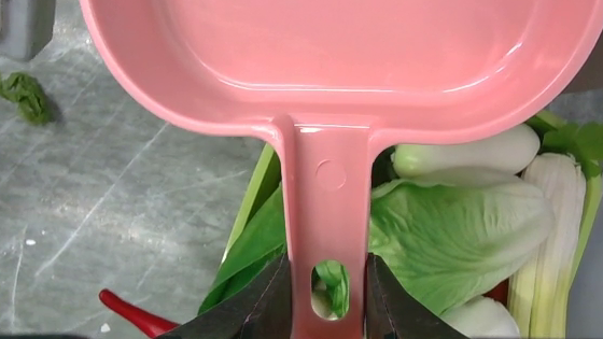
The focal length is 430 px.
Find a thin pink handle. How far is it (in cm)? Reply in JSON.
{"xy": [326, 159], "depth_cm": 12.3}
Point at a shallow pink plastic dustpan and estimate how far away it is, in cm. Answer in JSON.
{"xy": [338, 58], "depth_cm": 13.3}
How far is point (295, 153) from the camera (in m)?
0.12
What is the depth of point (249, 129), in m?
0.12
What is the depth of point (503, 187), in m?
0.29
